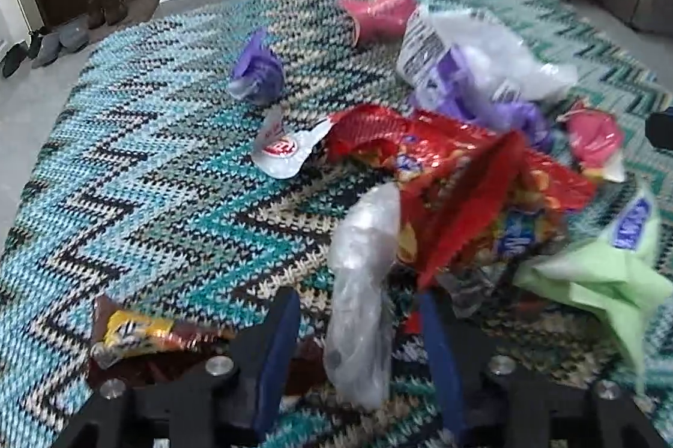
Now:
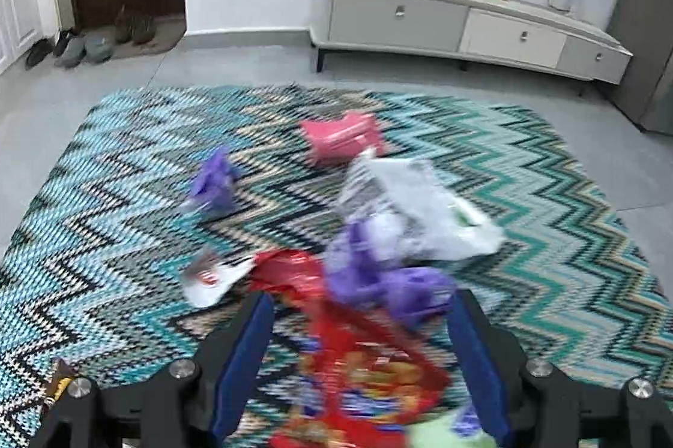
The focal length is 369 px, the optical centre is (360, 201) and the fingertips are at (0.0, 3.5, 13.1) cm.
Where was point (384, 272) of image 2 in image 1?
[484, 103]
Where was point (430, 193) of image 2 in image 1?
[498, 36]
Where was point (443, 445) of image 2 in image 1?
[611, 262]
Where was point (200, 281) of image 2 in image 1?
[272, 153]
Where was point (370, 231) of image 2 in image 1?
[463, 59]
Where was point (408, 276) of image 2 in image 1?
[508, 106]
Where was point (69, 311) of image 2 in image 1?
[104, 245]
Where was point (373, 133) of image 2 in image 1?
[410, 6]
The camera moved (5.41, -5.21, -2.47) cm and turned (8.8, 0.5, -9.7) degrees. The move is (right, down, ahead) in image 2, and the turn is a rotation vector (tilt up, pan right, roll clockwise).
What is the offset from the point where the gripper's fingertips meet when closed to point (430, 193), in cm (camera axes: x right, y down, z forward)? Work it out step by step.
Same point in image 1: (498, 36)
Lens distortion: too large to triangulate
Depth by eye: about 25.2 cm
Right of the camera = (x - centre x) * depth / focal length = (430 - 360) * 25.2 / 369 = 4.8 cm
Down from the camera = (y - centre y) * depth / focal length = (193 - 201) * 25.2 / 369 = -0.5 cm
From the fingertips = (right, down, depth) - fingertips = (4.8, -0.5, 25.2) - (0.0, 3.5, 13.1) = (4.8, -4.0, 12.1) cm
If I closed now, would that point be between the fingertips? no
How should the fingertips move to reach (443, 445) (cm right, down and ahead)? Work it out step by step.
Same point in image 1: (611, 262)
Lens distortion: too large to triangulate
Depth by eye: about 13.7 cm
Right of the camera: about 3.7 cm
Down from the camera: about 11.0 cm
From the fingertips = (right, down, depth) - fingertips = (3.7, 11.0, 13.7) - (0.0, 3.5, 13.1) = (3.7, 7.5, 0.6) cm
If I closed now, would that point be between the fingertips? no
